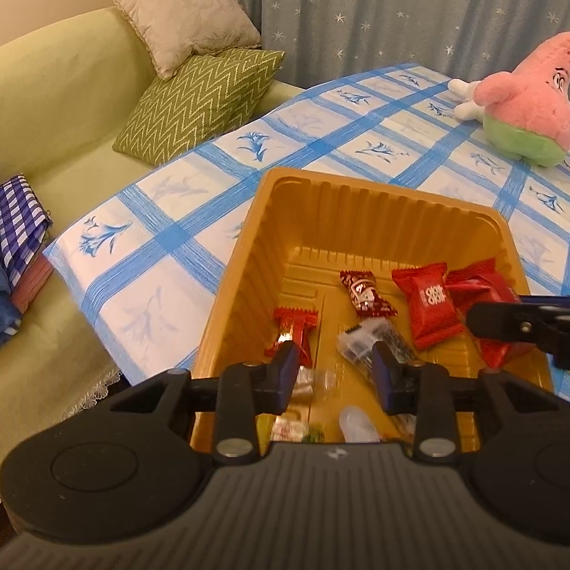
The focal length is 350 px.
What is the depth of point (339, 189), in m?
0.275
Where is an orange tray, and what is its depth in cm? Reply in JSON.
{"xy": [311, 226], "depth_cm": 29.6}
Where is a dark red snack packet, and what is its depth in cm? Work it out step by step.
Location: (434, 323)
Opposite edges: (418, 268), (442, 339)
Span in the image = √((442 - 418)² + (339 - 268)²) = 75 px
True span ≈ 5.9 cm
Distance = focal length · true span / span in the image = 350 · 5.9 / 75 = 27.5 cm
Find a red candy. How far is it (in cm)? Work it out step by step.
Location: (359, 283)
Opposite edges: (352, 302), (376, 288)
Span in the image = √((376 - 352)² + (302 - 288)²) = 28 px
True span ≈ 2.1 cm
Distance = focal length · true span / span in the image = 350 · 2.1 / 28 = 26.2 cm
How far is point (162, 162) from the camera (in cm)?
80.9
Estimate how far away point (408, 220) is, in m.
0.288
